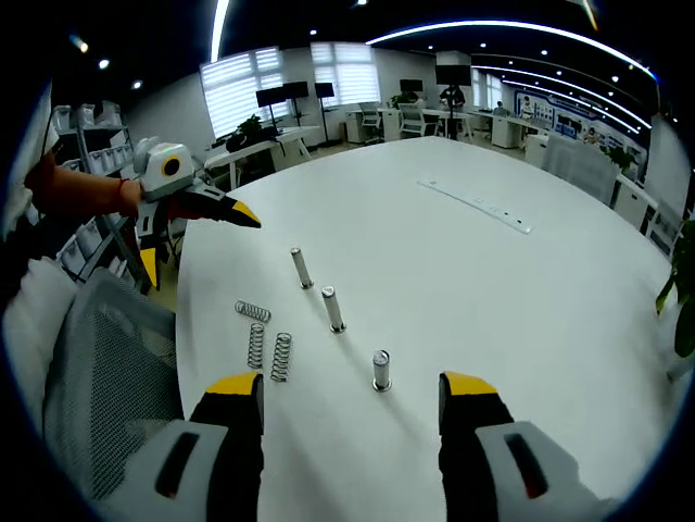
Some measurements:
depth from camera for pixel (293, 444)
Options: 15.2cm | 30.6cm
15.2cm
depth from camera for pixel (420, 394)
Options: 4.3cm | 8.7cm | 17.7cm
17.7cm
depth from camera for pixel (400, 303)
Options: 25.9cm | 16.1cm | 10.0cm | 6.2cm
25.9cm
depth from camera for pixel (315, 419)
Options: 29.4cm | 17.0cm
17.0cm
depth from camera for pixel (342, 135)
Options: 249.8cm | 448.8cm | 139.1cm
448.8cm
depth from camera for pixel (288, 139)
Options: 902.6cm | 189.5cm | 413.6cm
189.5cm
